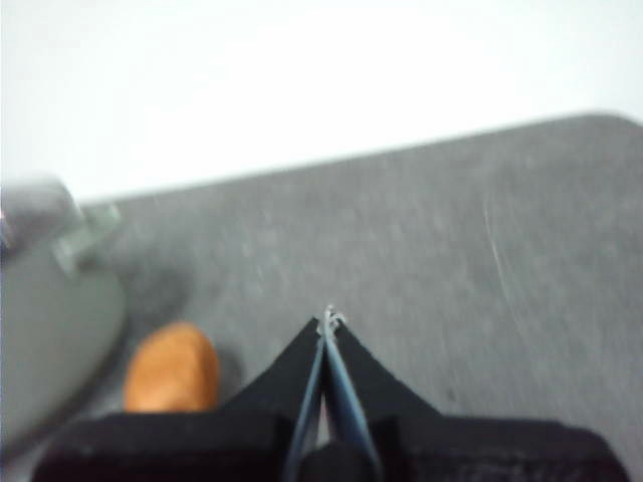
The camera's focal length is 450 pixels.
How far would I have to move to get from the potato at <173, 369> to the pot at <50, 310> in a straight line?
Roughly 0.106 m in a straight line.
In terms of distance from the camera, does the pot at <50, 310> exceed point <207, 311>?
Nope
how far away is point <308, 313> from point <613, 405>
roughly 0.236 m
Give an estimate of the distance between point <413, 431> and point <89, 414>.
0.374 m or so.
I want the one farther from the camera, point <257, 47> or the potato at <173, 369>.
That would be point <257, 47>.
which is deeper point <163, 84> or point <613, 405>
Point <163, 84> is further.
